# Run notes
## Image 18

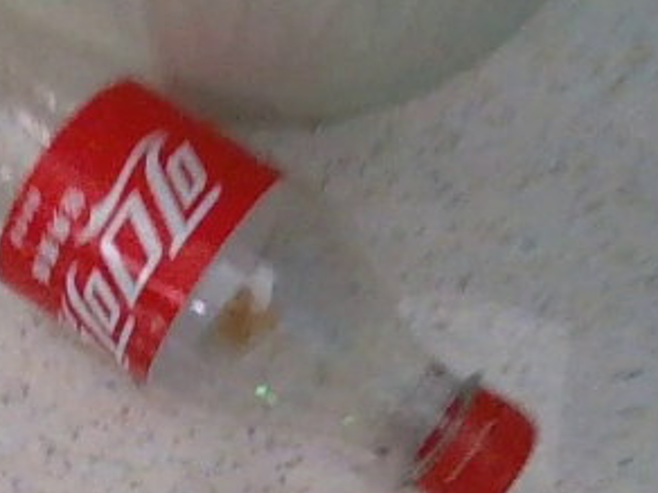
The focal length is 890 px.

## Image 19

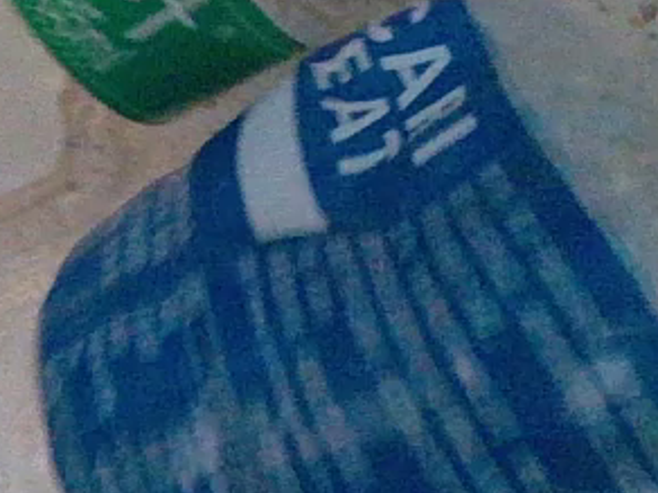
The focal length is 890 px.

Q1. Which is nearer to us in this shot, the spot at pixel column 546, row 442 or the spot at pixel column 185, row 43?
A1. spot at pixel column 546, row 442

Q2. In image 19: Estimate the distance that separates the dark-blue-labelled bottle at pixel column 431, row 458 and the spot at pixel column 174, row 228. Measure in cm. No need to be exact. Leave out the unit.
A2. 3

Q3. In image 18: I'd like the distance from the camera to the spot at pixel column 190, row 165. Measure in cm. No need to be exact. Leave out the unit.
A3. 19

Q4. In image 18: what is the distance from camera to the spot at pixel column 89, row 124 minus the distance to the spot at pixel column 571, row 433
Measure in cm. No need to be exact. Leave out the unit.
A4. -5

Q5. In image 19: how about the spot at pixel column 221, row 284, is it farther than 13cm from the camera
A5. no

